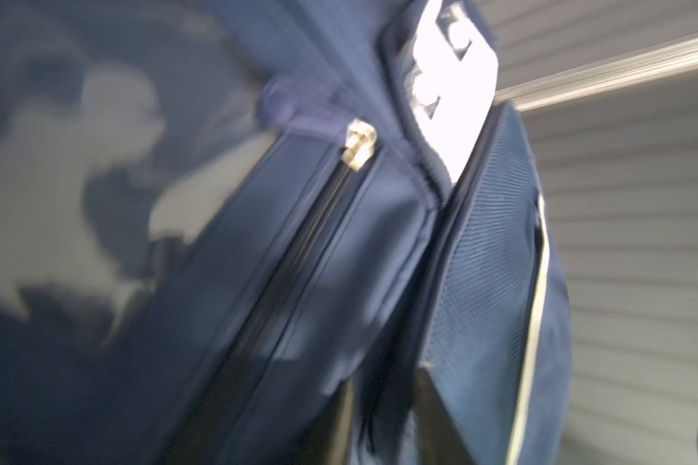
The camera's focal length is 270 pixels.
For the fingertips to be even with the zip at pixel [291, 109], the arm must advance 1.9 cm.
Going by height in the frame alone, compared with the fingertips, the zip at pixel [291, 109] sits higher.
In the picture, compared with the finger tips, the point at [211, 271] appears higher.
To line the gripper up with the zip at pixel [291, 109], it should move 2.5 cm left and 8.1 cm up.
